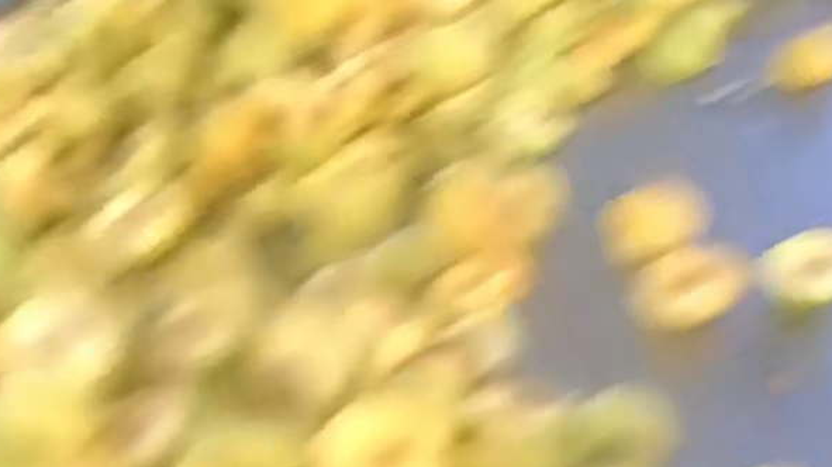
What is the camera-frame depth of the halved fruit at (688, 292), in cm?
66.0
